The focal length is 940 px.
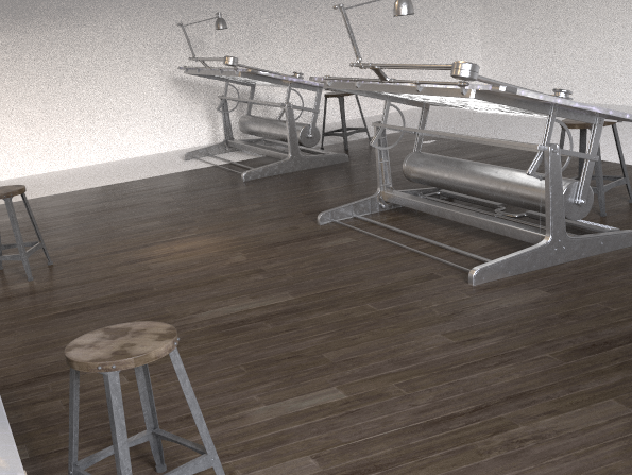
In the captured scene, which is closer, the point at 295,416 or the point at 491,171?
the point at 295,416

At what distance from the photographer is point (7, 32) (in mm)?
9314

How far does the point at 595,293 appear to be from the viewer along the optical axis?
411 centimetres

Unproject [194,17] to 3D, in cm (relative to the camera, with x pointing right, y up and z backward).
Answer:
(-130, 236, -1008)

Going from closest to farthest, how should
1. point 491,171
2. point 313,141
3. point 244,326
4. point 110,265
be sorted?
point 244,326 < point 491,171 < point 110,265 < point 313,141

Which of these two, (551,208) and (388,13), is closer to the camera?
(551,208)

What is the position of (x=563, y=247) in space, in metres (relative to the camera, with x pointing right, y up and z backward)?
(1.18, -0.05, -4.58)

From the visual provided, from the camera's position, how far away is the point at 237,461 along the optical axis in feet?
9.58

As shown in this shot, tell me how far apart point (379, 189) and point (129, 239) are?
65.9 inches

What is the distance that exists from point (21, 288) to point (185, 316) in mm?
1336

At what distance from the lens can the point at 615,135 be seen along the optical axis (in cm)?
550

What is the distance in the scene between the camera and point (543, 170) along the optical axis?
22.4 feet

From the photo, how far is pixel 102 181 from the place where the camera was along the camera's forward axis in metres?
8.73

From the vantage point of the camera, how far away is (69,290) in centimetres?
509

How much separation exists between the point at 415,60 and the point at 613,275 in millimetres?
7295

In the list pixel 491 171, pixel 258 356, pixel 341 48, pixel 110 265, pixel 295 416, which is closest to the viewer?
pixel 295 416

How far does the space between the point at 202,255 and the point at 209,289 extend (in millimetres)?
729

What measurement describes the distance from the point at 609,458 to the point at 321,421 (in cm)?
92

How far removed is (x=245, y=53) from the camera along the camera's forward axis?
10.4 metres

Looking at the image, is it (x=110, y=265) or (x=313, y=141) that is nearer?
(x=110, y=265)

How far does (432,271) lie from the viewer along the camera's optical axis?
4.69 meters

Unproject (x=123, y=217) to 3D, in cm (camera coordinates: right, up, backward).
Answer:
(-142, 15, -691)

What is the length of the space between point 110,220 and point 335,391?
3880 mm
